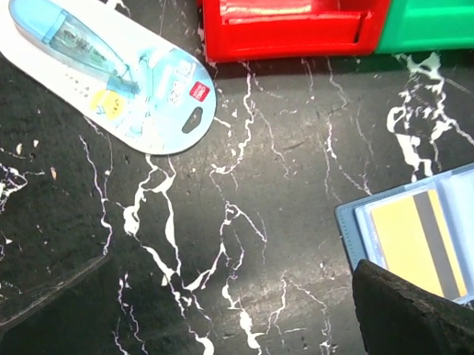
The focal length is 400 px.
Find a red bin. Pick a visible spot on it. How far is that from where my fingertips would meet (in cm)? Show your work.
Where the fingertips would meet: pixel (232, 264), depth ~ 14.9 cm
Red bin: pixel (261, 26), depth ~ 25.2 cm
Ahead = object depth - fingertip depth = 25.2 - 14.9 = 10.3 cm
Right of the fingertips ~ 1.7 cm
Down from the fingertips ~ -14.0 cm
Total distance = sqrt(ahead**2 + right**2 + down**2) = sqrt(10.3**2 + 1.7**2 + (-14.0)**2) = 17.5 cm
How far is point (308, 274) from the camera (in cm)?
29.9
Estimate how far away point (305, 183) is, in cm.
30.0
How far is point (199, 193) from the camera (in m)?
0.290
